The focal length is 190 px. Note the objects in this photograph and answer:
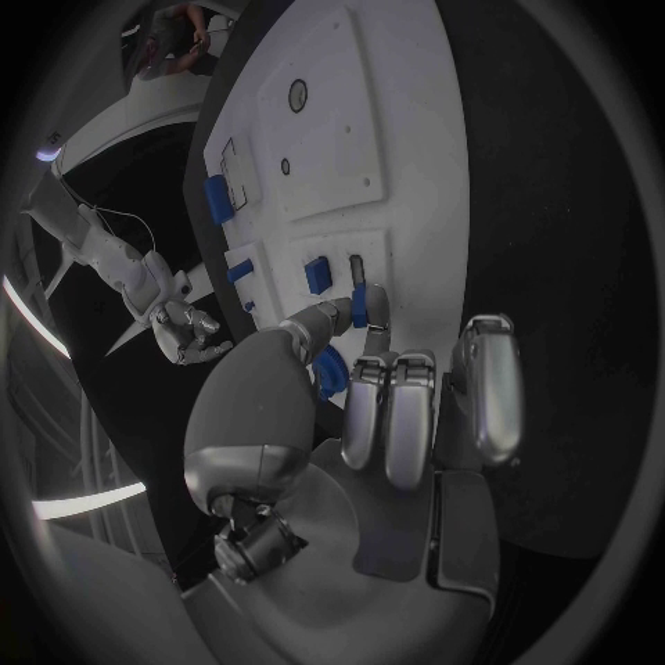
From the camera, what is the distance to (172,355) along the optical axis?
0.28 m

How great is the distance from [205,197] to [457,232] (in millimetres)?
480

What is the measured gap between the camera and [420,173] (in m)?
0.09

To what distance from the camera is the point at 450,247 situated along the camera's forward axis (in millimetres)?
96

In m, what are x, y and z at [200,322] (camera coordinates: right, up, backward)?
(-0.247, 0.017, -0.294)

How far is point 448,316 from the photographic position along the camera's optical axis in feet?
0.38

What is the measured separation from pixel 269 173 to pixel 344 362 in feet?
0.63

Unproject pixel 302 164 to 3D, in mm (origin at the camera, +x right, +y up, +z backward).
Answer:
(-26, 108, -126)

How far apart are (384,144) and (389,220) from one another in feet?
0.13

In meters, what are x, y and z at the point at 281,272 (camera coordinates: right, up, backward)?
(-0.069, 0.063, -0.233)

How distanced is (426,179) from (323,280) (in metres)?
0.10

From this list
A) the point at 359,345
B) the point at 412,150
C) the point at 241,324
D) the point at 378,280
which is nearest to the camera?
the point at 412,150

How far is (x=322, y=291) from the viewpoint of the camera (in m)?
0.16

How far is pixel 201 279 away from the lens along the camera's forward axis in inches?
48.70

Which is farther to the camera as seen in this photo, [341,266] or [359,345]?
[359,345]

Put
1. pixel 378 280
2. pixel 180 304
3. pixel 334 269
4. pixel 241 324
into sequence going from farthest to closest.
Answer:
pixel 241 324, pixel 180 304, pixel 334 269, pixel 378 280

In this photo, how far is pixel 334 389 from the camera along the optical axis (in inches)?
9.61

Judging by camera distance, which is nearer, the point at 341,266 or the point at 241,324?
the point at 341,266

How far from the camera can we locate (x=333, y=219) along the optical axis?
0.14 meters

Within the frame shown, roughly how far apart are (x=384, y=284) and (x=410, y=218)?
4.2 centimetres

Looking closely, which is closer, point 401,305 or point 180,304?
point 401,305

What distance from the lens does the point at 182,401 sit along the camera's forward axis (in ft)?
3.25

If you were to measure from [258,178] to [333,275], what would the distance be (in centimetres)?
13.6
